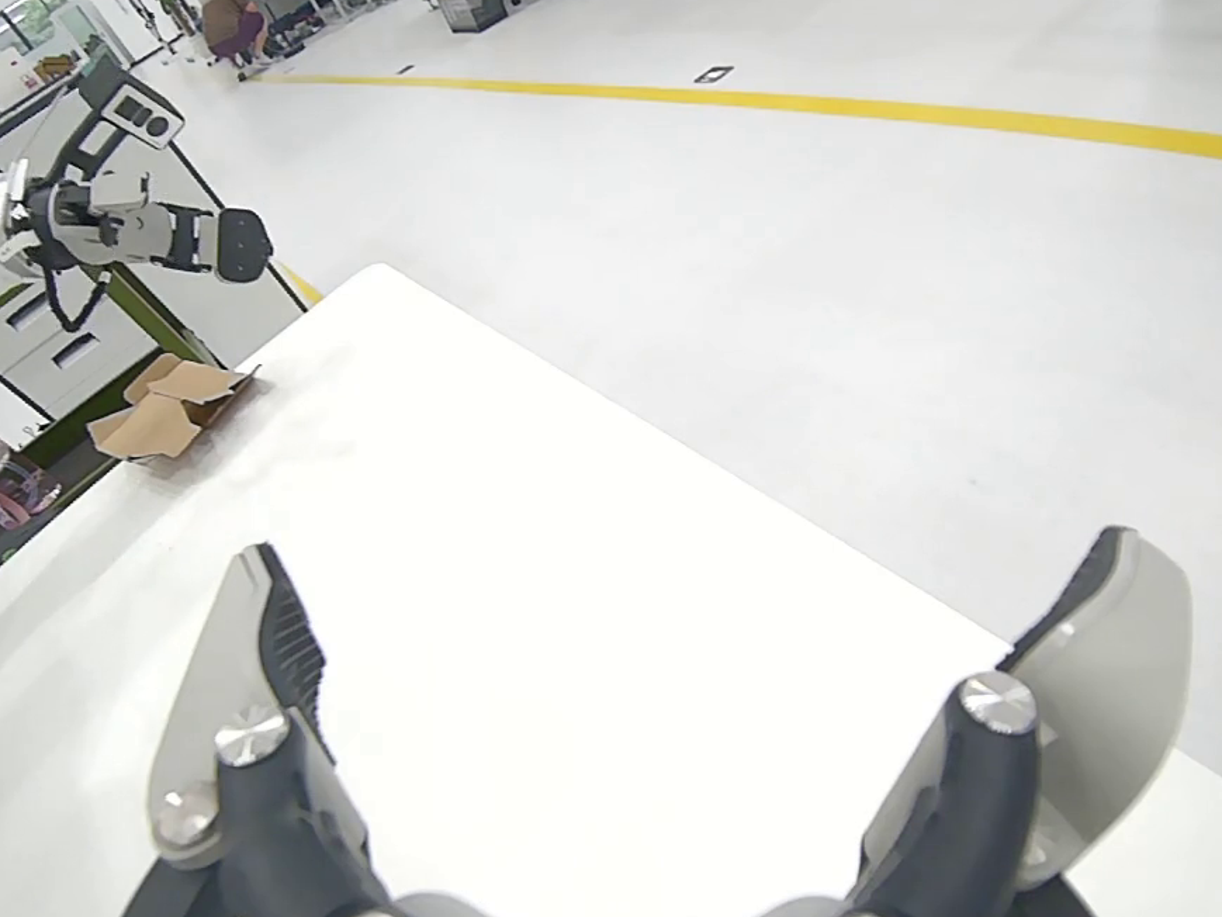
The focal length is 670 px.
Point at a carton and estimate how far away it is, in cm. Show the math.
Pixel: (177, 398)
Edges: (115, 458), (207, 366)
Apparent size = √((207 − 115)² + (458 − 366)²) = 130 px
Physical size ≈ 12.5 cm
Distance from the camera = focal length × physical size / apparent size = 670 × 12.5 / 130 = 64.4 cm
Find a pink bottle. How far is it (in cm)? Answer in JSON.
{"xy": [9, 485], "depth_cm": 104.0}
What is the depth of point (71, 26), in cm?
390.0
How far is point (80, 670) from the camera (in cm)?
52.1
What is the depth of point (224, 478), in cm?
61.2
